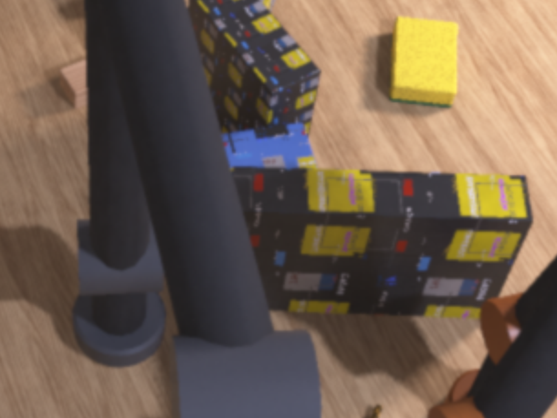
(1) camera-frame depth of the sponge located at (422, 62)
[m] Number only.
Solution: 1.65
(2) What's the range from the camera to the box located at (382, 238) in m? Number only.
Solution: 1.35
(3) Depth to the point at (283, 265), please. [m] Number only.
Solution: 1.39
